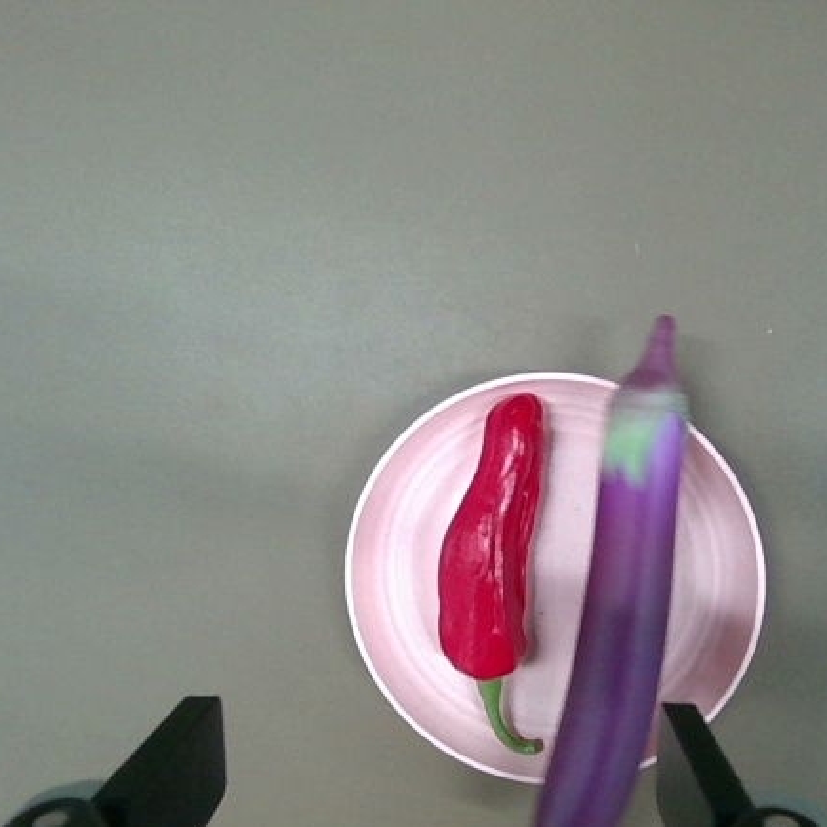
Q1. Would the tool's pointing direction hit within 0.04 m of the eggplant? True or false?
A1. false

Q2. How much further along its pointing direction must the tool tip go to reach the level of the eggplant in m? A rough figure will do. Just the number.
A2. 0.15

